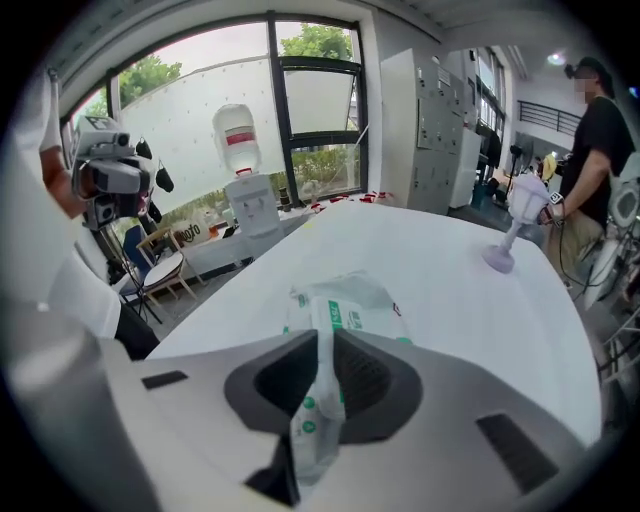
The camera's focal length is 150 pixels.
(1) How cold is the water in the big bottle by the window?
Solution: I can't tell the water's temperature from a photo.
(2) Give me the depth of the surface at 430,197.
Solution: about 1377 mm
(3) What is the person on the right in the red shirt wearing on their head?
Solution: The person on the right is wearing a black shirt, not a red one, and has a dark cap on.
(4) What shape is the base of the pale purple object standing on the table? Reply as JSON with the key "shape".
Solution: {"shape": "round"}
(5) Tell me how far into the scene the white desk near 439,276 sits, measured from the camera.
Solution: about 210 mm
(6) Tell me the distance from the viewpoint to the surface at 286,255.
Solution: about 296 mm
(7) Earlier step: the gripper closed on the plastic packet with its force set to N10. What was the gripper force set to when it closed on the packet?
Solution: N10
